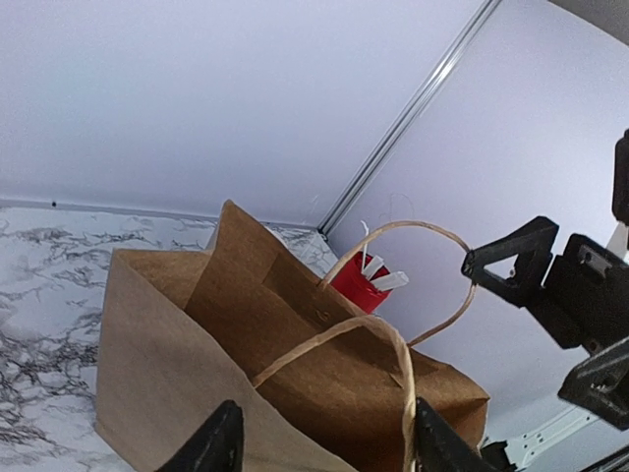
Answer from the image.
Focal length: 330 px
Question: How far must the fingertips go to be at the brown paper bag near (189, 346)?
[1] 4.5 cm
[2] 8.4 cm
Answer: [2]

